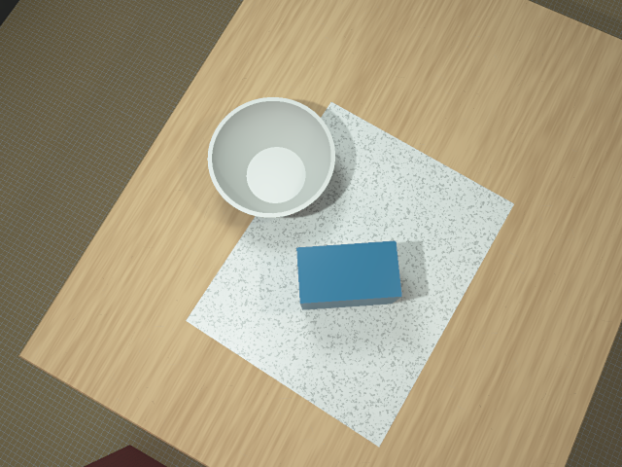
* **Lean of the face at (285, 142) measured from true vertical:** 33 deg
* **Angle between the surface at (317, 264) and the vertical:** 90 deg
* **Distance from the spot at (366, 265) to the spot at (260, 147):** 9 in
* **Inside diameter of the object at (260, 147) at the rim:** 5 in
